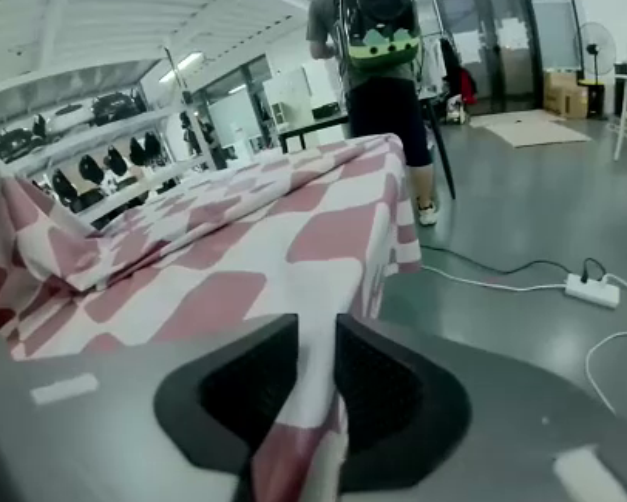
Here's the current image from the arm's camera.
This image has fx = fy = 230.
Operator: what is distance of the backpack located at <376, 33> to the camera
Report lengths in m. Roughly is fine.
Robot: 0.6m.
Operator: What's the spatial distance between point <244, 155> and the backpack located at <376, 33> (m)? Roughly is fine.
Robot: 5.2m.
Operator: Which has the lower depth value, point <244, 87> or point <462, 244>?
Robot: Point <462, 244>.
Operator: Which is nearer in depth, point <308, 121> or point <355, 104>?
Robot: Point <355, 104>.
